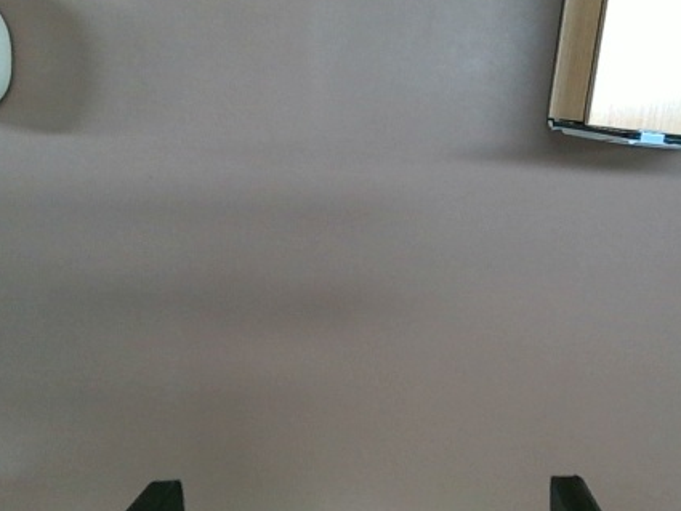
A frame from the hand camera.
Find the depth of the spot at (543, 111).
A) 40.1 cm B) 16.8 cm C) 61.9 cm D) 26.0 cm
C)
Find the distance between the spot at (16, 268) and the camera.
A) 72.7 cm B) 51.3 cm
A)
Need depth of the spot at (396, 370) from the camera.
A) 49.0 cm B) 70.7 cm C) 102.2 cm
B)
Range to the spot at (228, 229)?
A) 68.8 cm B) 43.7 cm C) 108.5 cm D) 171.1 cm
A)
